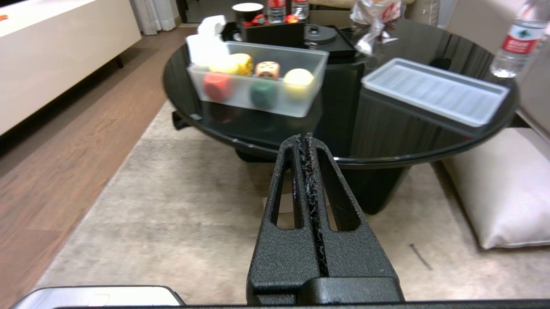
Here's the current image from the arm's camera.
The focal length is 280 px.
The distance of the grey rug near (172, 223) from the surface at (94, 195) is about 0.333 meters.
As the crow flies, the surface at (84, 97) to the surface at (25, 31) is 0.428 meters.
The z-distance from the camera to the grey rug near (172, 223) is 0.883 meters.
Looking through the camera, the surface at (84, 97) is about 1.535 meters away.
